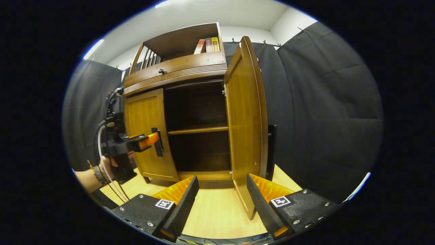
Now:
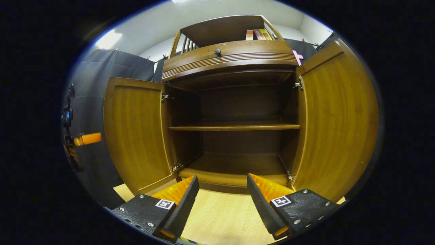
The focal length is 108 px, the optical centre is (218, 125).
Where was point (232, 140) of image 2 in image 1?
[187, 143]
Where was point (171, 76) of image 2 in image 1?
[129, 91]
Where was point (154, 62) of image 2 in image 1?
[122, 71]
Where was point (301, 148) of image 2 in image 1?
[230, 146]
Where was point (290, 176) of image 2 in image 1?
[230, 171]
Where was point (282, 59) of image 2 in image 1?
[212, 71]
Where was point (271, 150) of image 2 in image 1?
[222, 149]
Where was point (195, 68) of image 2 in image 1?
[146, 85]
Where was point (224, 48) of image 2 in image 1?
[167, 66]
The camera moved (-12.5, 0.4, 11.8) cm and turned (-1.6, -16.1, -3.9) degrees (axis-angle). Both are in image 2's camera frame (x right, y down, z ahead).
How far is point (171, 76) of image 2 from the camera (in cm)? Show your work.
In image 1: (129, 91)
Lens distortion: too large to triangulate
Estimated depth: about 40.8 cm
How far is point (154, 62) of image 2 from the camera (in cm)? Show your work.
In image 1: (122, 71)
Lens distortion: too large to triangulate
Estimated depth: about 114.3 cm
